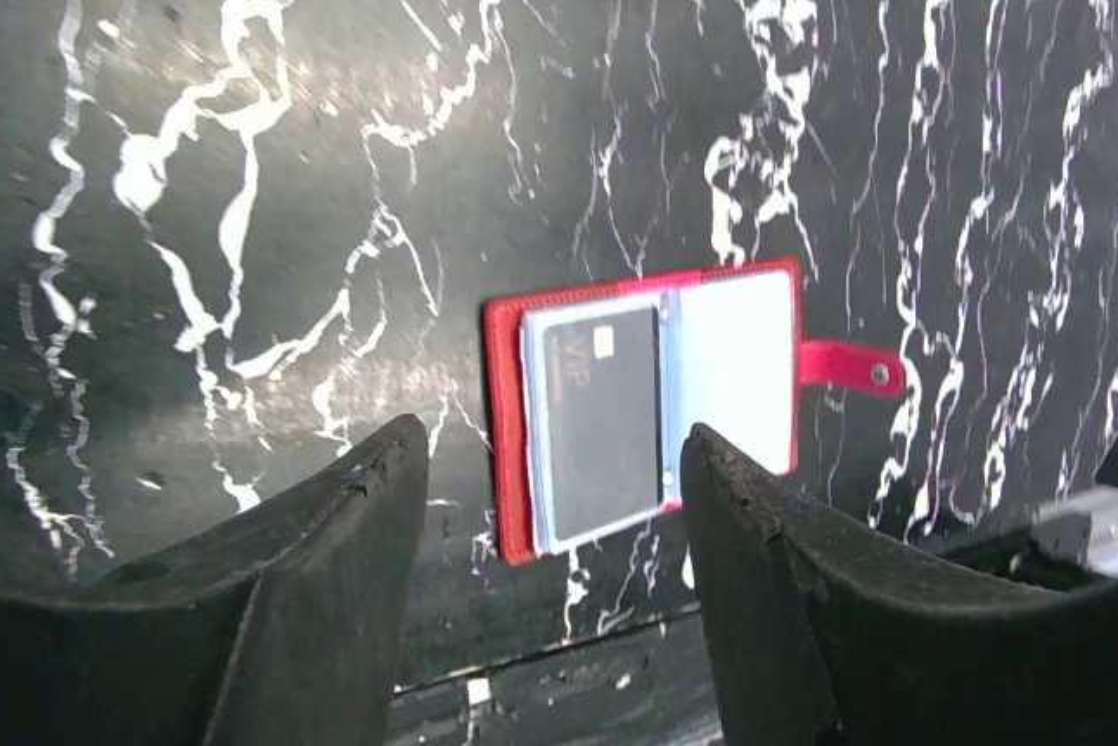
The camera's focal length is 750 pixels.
**Question:** Along its longest axis, how long is the black credit card?
a. 0.086 m
b. 0.158 m
c. 0.047 m
**Answer:** a.

**Question:** Do you think the black credit card or the red cover is closer to the camera?
a. the black credit card
b. the red cover
**Answer:** a.

